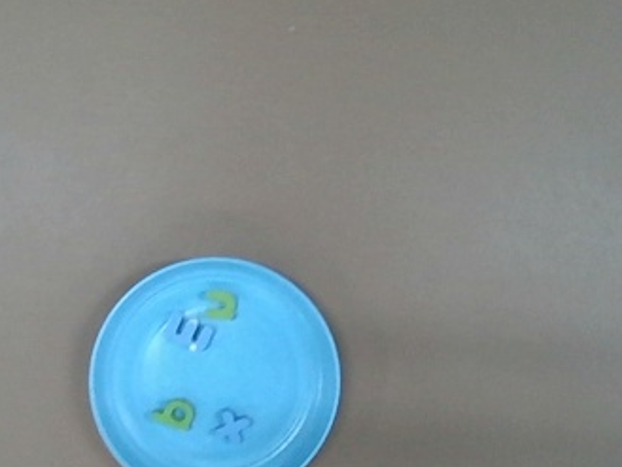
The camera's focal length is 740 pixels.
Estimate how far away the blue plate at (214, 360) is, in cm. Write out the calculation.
Physical size: about 20.0 cm
Opposite edges: (89, 380), (339, 380)
Size in the image = 339 - 89 = 250 px
Depth = focal length * physical size / size in the image = 740 * 20.0 / 250 = 59.2 cm
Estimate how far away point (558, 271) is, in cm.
60.9
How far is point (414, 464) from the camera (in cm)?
62.3
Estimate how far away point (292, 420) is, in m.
0.609
